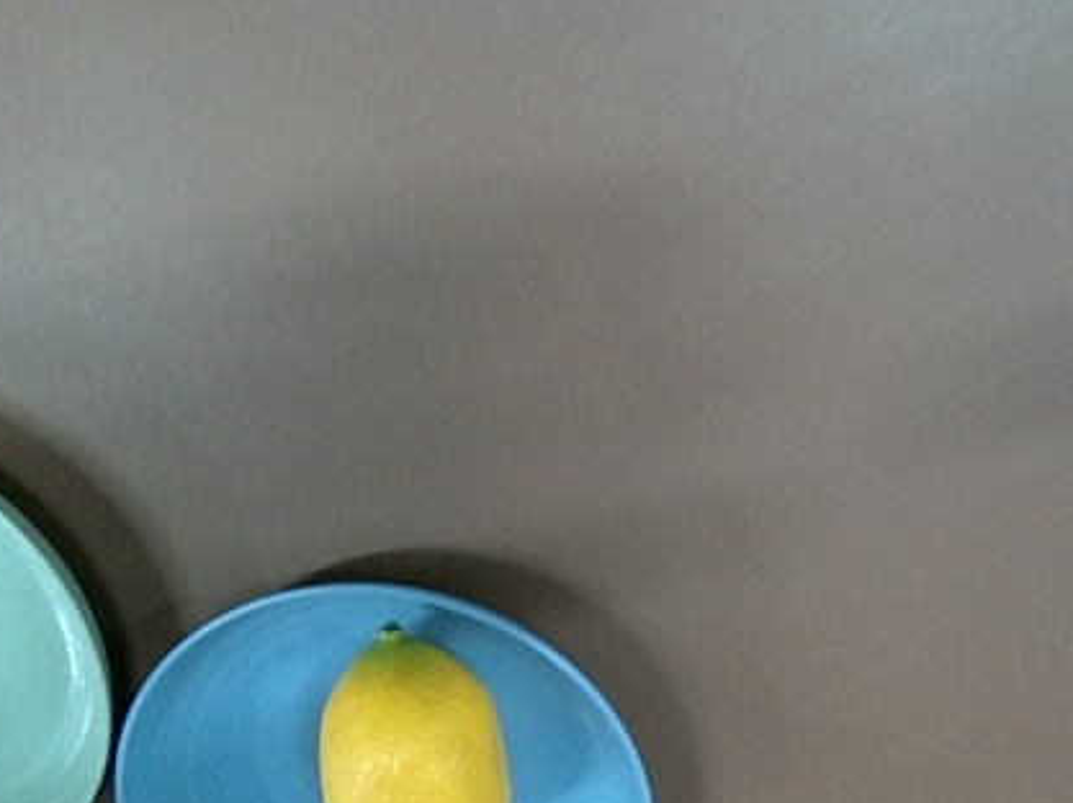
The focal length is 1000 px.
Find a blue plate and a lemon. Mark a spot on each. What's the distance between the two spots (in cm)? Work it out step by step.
Blue plate: at (217, 750), depth ≈ 37.0 cm
Lemon: at (412, 750), depth ≈ 31.7 cm
Offset across the image ≈ 8.8 cm
Depth offset = 37.0 - 31.7 = 5.3 cm
Total distance = √(offset across the image² + depth offset²) = √(8.8² + 5.3²) = 10.3 cm
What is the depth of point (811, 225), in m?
0.318
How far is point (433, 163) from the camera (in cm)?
31.3
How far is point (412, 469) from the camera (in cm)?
34.7
